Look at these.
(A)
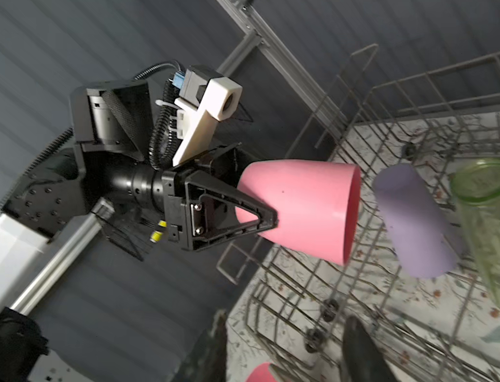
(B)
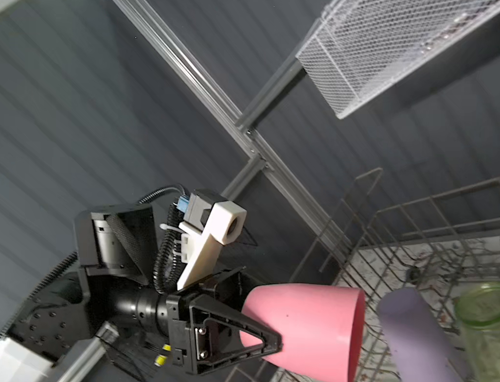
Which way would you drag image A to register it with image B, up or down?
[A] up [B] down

B

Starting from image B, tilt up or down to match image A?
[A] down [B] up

A

